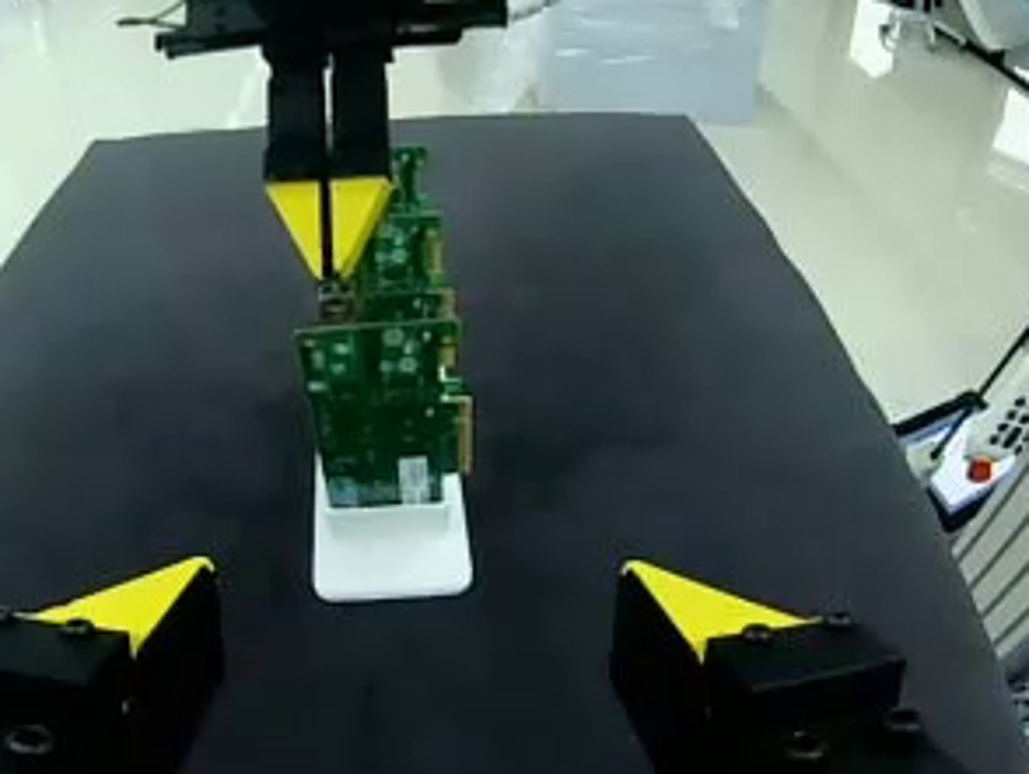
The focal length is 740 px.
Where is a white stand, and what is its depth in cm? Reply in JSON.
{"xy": [397, 551], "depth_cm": 36.6}
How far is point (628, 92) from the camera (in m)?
2.428
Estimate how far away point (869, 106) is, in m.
2.793
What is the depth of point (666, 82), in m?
2.420
